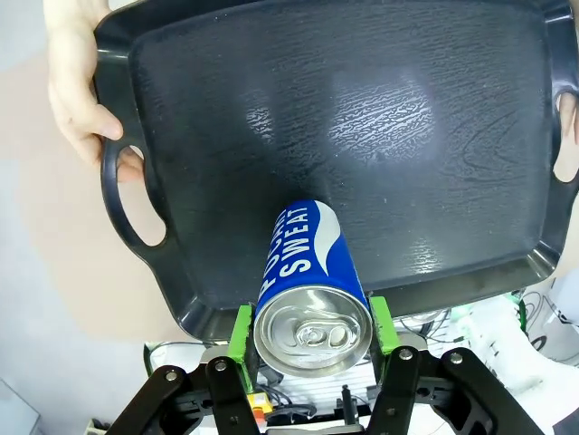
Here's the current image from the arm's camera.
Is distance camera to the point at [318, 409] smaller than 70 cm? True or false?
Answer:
false
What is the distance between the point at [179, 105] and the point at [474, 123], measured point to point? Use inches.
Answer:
10.2 in
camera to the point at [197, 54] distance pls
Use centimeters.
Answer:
23.4 cm
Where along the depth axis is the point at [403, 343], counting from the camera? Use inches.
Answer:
4.2 in
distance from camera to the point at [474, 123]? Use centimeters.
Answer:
25.3 cm
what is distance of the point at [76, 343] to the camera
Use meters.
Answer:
1.912 m
